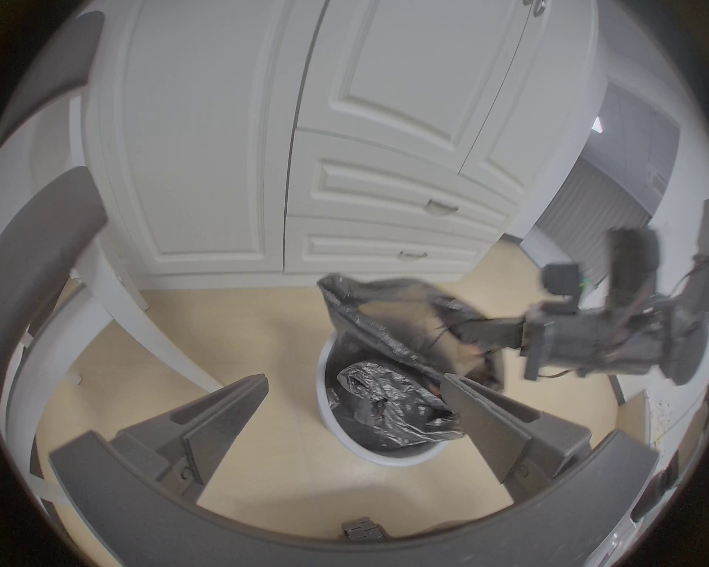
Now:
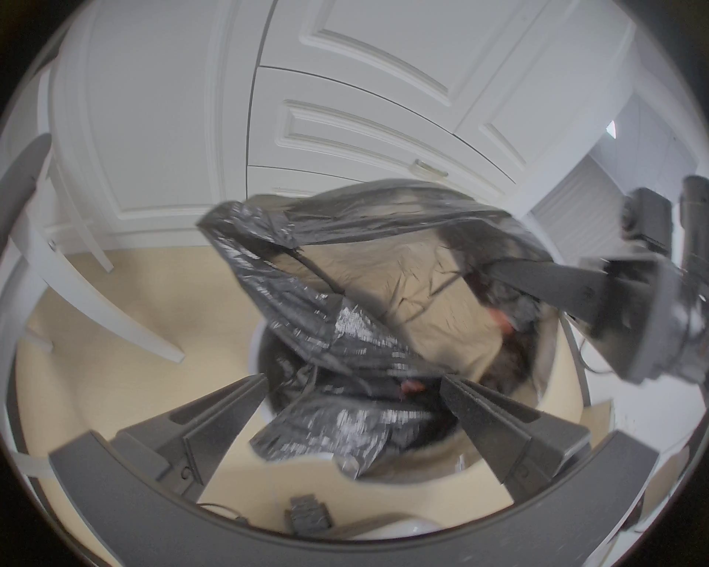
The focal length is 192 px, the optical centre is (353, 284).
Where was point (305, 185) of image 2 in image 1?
[335, 231]
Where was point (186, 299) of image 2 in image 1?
[225, 338]
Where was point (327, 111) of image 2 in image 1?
[354, 166]
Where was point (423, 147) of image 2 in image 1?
[434, 188]
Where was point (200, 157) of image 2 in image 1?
[242, 207]
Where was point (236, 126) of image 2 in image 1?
[277, 180]
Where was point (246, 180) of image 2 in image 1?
[284, 228]
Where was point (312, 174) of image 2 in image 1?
[342, 220]
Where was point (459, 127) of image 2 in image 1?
[463, 166]
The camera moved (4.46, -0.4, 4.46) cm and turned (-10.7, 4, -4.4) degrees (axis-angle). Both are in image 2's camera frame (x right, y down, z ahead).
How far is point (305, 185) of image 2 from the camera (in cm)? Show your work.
Match in image 1: (335, 231)
Lens distortion: too large to triangulate
Depth by eye ≈ 38.8 cm
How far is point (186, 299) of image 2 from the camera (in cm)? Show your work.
Match in image 1: (225, 338)
Lens distortion: too large to triangulate
Depth by eye ≈ 38.2 cm
